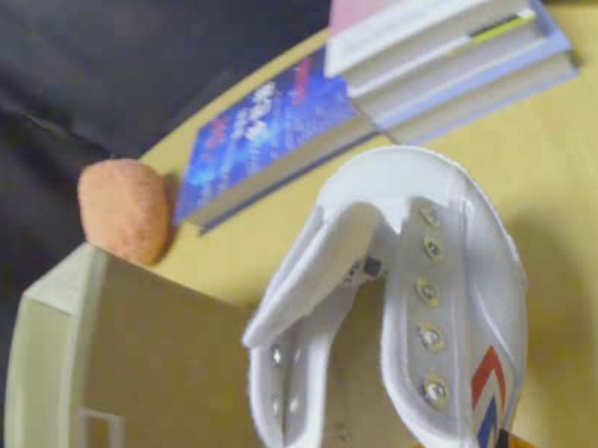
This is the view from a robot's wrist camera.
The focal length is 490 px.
### From the camera's point of view, is the blue-covered book located at (263, 134) or the spot at pixel (113, 295) farther away?
blue-covered book located at (263, 134)

### depth from camera for the spot at pixel (545, 349)
Report lengths in cm. Leave out the unit.
24.7

### is the spot at pixel (82, 261) further away than 78 cm from cam
(yes/no)
No.

### Not the pixel distance, the real one: how far is the blue-covered book located at (263, 134) from the spot at pixel (82, 261), in cm? Leave out the unit.
26.6

### What depth would a depth sensor at the camera report for the spot at pixel (413, 88), in cm? Leave out the unit.
37.3

### Which is more close to camera, the spot at pixel (155, 39) or the spot at pixel (214, 171)?
spot at pixel (214, 171)

